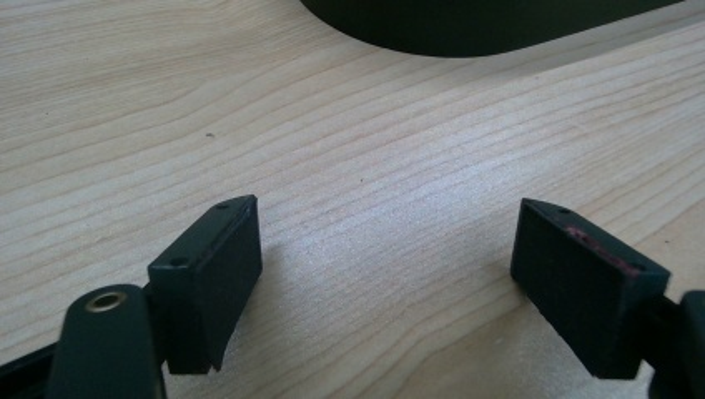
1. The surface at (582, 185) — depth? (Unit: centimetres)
about 12.2 cm
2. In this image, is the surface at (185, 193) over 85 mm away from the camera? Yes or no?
yes
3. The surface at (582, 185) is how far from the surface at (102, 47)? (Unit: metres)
about 0.195 m
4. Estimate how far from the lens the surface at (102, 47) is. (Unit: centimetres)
about 15.1 cm
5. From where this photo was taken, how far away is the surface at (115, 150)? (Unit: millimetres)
about 126 mm
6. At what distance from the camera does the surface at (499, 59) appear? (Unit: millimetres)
about 150 mm
